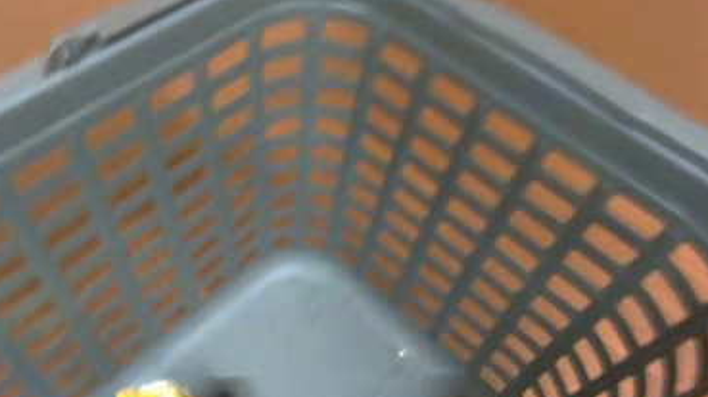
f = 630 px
i need the depth for the surface at (263,43) -> 33.9 cm.
More than 65 cm between the camera and the surface at (348,146)? Yes or no? -> No.
Estimate depth: the surface at (33,46). -> 37.8 cm.
Determine whether the surface at (622,27) is positioned at a distance of less than 28 cm from the camera. Yes or no? -> No.
Tell me the distance from the viewpoint to the surface at (60,246). -> 30.9 cm.
Which of the surface at (258,25) and the surface at (655,131) is at the greater distance from the camera? -> The surface at (258,25).
